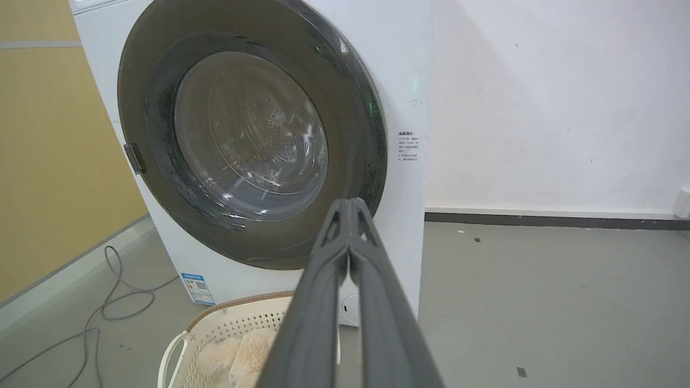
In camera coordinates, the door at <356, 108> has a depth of 362 mm.
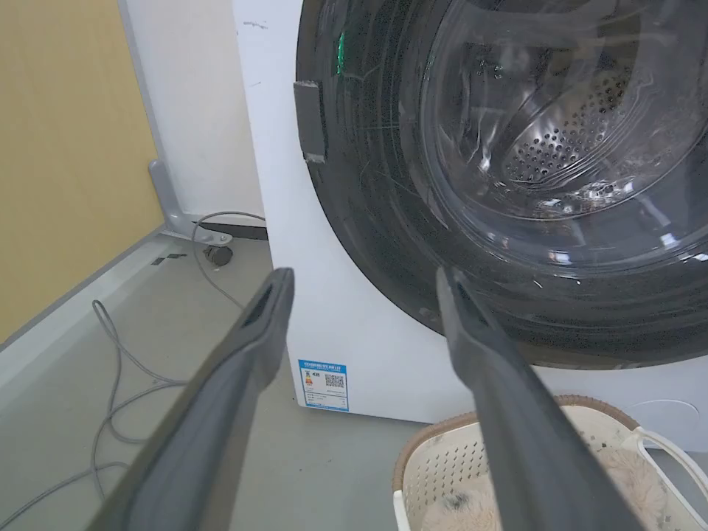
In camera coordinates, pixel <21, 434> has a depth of 598 mm.
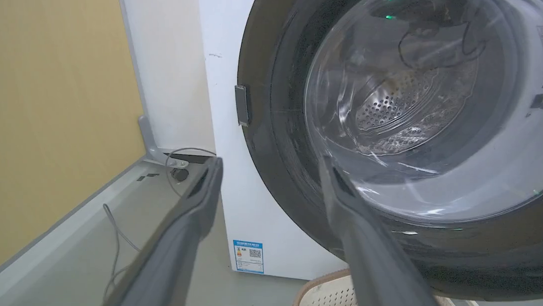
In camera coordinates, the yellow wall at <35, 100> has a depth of 628 mm.
